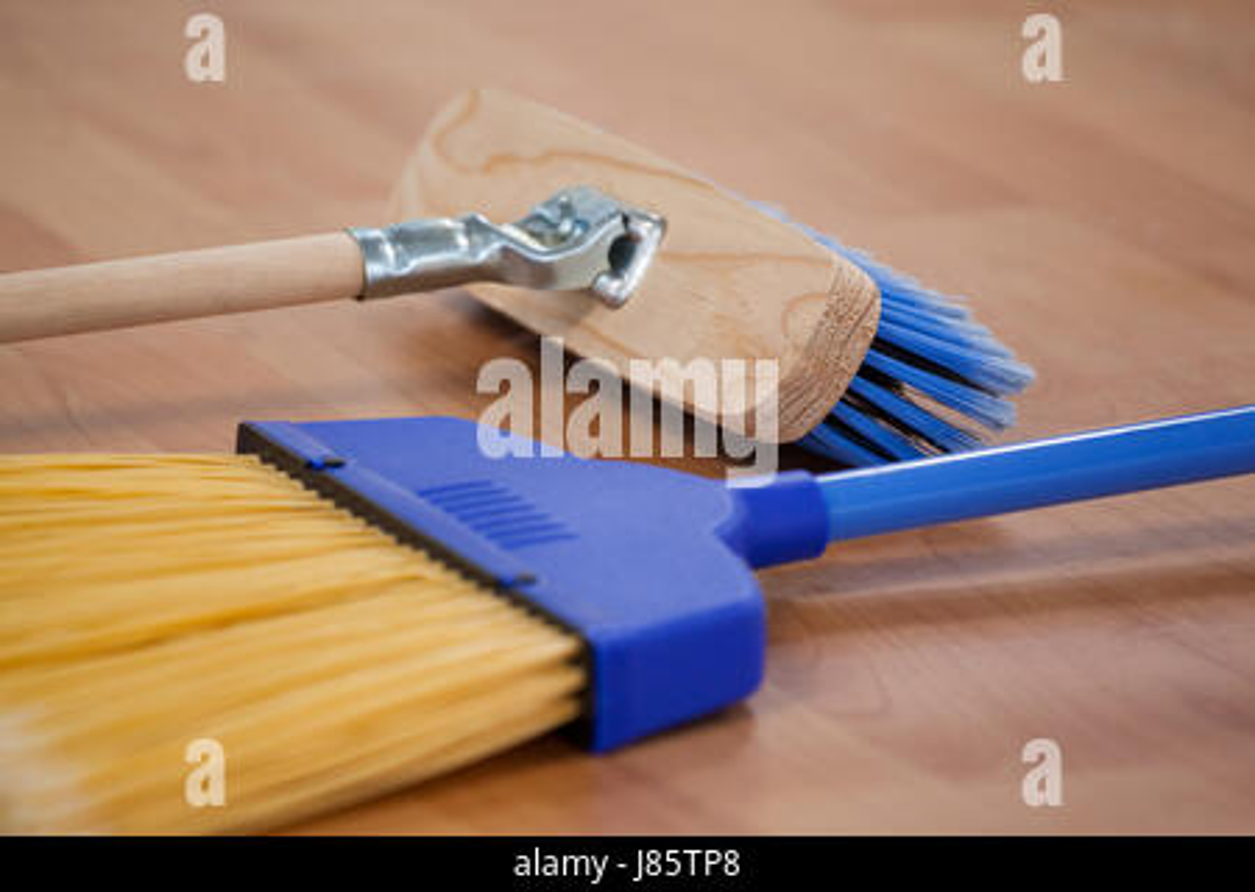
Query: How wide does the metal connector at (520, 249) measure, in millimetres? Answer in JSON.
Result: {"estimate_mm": 25}
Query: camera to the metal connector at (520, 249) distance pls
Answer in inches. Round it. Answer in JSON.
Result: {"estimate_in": 43}
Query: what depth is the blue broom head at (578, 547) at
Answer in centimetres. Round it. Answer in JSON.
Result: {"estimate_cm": 89}
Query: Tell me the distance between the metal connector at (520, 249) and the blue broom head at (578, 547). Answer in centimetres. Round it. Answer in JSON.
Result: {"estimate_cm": 24}
